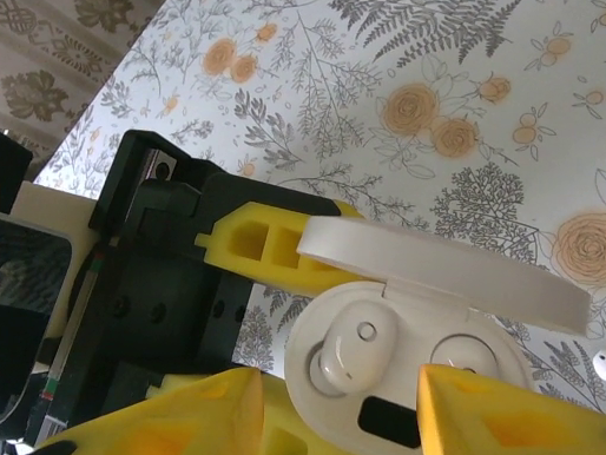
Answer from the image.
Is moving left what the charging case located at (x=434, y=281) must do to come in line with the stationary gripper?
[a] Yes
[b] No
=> [a]
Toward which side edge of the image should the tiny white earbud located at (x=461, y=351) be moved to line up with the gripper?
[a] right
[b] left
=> [b]
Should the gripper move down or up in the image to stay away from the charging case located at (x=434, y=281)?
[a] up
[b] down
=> [b]
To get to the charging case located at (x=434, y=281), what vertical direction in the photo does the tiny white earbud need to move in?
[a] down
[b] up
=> [b]
